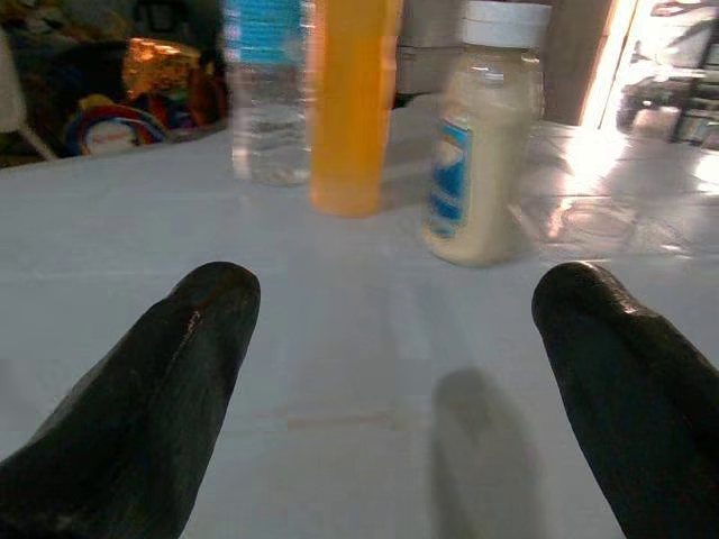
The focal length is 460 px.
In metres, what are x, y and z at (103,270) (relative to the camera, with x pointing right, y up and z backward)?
(-0.143, -0.003, -0.254)

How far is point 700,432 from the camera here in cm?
5.9

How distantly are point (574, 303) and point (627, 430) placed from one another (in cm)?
2.5

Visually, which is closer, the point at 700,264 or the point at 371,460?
the point at 371,460

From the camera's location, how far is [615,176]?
497 mm

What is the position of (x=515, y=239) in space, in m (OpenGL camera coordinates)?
(0.112, 0.018, -0.326)

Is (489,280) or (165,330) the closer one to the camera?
(165,330)

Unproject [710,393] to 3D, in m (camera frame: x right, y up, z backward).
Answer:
(0.048, -0.018, -0.062)

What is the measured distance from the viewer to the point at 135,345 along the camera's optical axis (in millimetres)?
69

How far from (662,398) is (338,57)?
256 mm

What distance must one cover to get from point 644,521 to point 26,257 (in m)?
0.307

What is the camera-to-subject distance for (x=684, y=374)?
0.213ft

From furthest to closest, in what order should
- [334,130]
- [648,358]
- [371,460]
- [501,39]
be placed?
[334,130] > [501,39] > [371,460] > [648,358]

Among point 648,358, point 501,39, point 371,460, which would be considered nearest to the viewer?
point 648,358

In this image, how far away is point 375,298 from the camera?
24.6cm

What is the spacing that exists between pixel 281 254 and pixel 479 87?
0.148 m

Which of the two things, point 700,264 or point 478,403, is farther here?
point 700,264

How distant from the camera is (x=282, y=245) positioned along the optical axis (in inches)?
11.64

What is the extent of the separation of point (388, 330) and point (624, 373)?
0.153 metres

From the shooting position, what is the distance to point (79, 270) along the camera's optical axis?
0.253m

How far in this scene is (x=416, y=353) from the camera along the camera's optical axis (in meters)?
0.209

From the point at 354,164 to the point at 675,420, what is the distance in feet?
0.868

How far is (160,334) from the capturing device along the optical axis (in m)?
0.070
